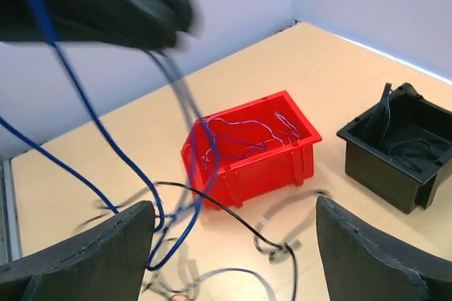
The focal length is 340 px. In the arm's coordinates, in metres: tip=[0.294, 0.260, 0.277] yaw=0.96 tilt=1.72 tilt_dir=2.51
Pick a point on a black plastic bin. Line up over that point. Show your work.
Black plastic bin: at (429, 145)
Going straight down, the gripper lands at: (234, 207)
Error right in the picture ~ 0.231 m
Error up in the picture ~ 0.274 m
Picture right, in the arm's axes = (cos(yaw), sin(yaw)) = (cos(0.96), sin(0.96)) = (0.574, 0.819)
Picture up, in the arm's axes = (-sin(yaw), cos(yaw)) = (-0.819, 0.574)
Move = error right * picture right + error up * picture up = 0.231 * (0.574, 0.819) + 0.274 * (-0.819, 0.574) = (-0.092, 0.346) m
Target = tip + move = (0.294, 0.260) + (-0.092, 0.346) = (0.202, 0.606) m
Length of the move = sqrt((-0.092)**2 + 0.346**2) = 0.358 m
Lined up before moving (within 0.02 m)? 0.358 >= 0.02, so no
